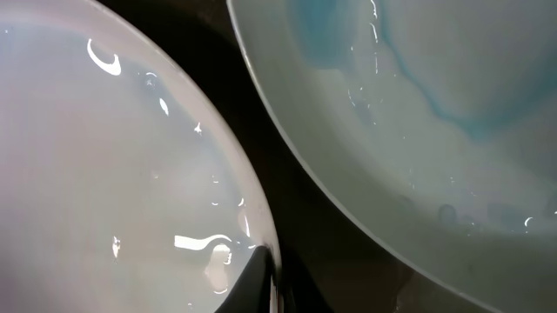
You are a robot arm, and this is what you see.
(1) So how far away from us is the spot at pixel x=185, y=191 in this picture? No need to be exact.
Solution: 10 cm
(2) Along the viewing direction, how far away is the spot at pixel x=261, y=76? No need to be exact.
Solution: 8 cm
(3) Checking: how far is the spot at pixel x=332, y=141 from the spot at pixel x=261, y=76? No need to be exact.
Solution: 3 cm
